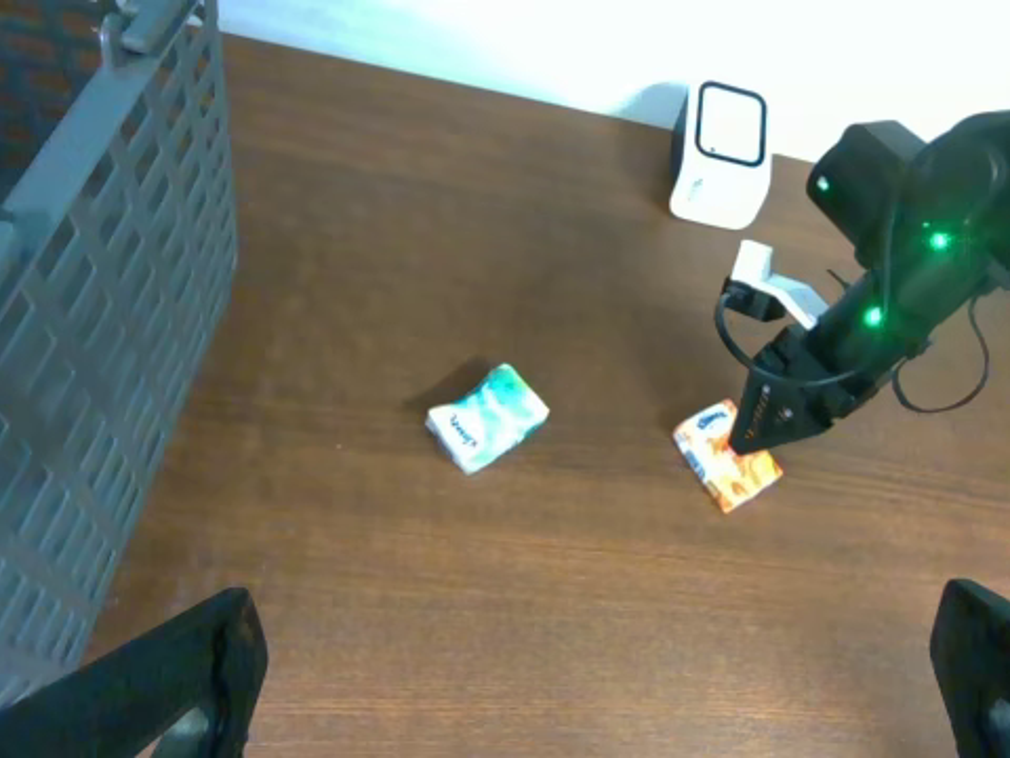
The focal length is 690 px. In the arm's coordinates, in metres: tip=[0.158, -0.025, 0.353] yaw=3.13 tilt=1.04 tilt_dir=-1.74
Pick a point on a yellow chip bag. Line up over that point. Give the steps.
Yellow chip bag: at (735, 474)
Going straight down, the gripper lands: below the picture
Offset right in the picture ≈ 0.200 m
Offset up in the picture ≈ 0.199 m
Picture right, in the arm's axes = (cos(yaw), sin(yaw)) = (cos(3.13), sin(3.13)) = (-1.000, 0.012)
Picture up, in the arm's axes = (-sin(yaw), cos(yaw)) = (-0.012, -1.000)
Move = offset right · picture right + offset up · picture up = 0.200 · (-1.000, 0.012) + 0.199 · (-0.012, -1.000) = (-0.202, -0.197) m
Target = tip + move = (0.158, -0.025) + (-0.202, -0.197) = (-0.044, -0.222) m
Length of the move = √((-0.202)² + (-0.197)²) = 0.282 m
Lined up before moving (within 0.02 m)? 0.282 ≥ 0.02, so no
